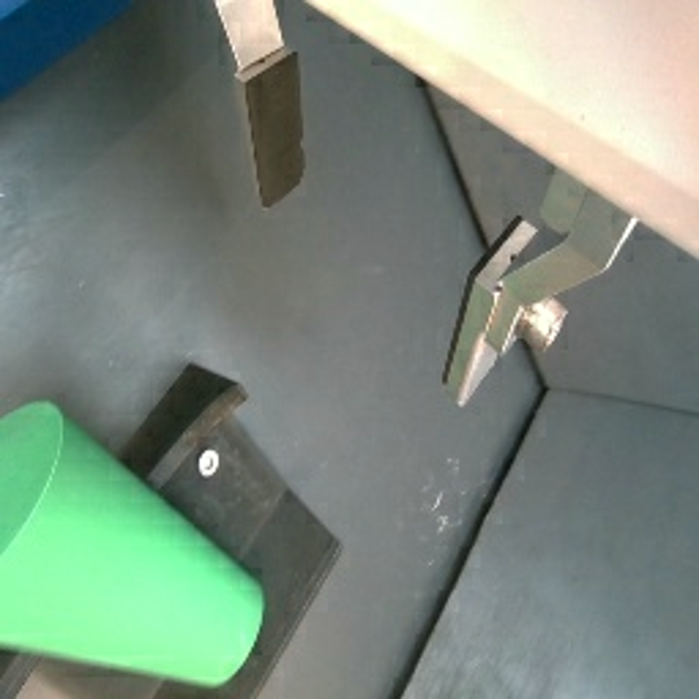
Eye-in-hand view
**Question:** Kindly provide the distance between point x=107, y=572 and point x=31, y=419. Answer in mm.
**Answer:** About 37 mm.

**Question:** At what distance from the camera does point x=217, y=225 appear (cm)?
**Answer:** About 22.7 cm.

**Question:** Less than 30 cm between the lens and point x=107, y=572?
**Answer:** Yes.

